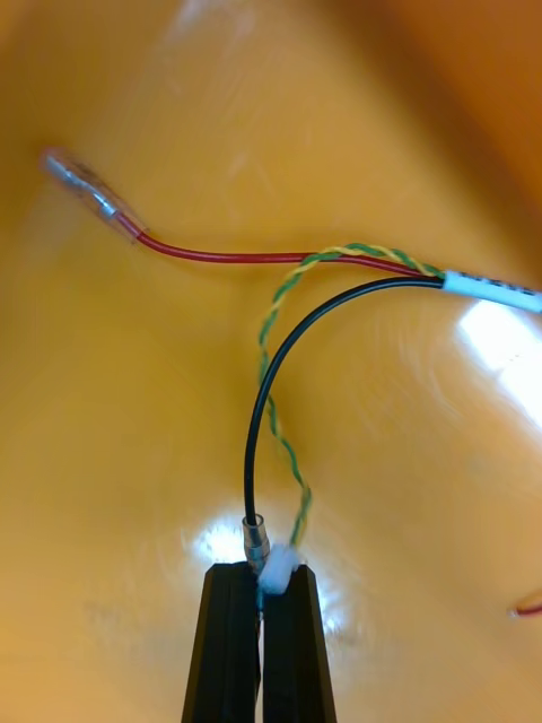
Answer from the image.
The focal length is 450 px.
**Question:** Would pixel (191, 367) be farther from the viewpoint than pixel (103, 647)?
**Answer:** no

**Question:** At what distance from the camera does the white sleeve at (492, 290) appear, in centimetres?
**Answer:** That's 9.8 cm.

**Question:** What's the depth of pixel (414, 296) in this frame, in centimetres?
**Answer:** About 10.0 cm.

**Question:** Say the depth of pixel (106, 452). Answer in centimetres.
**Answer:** Its depth is about 11.7 cm.

